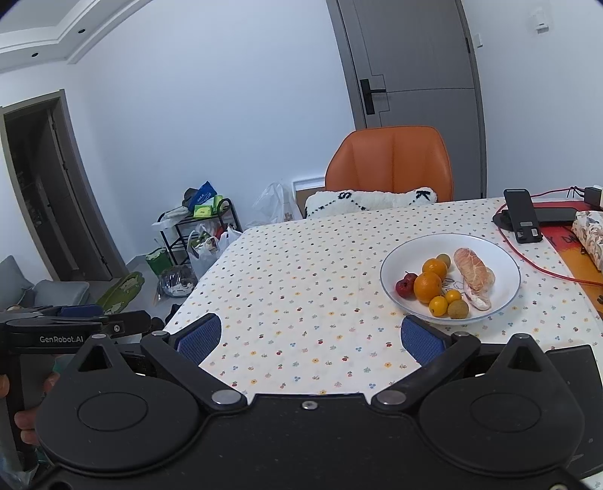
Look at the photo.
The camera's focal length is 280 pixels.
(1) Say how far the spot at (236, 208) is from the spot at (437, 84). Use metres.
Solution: 1.715 metres.
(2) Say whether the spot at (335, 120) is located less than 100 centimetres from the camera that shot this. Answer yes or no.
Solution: No.
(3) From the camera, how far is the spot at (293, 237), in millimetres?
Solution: 649 millimetres.
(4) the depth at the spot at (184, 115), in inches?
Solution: 70.5 inches.
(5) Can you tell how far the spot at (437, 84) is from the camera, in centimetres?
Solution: 143.7 centimetres.
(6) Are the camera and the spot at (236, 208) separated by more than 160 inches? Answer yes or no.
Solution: No.
